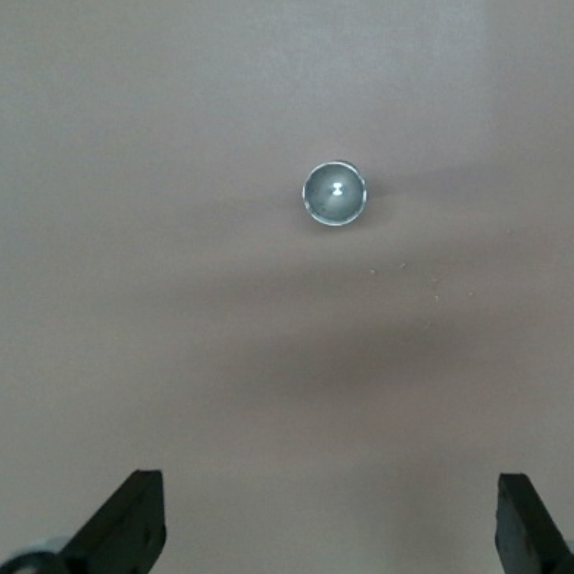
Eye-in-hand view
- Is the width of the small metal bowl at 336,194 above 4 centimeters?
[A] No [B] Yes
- B
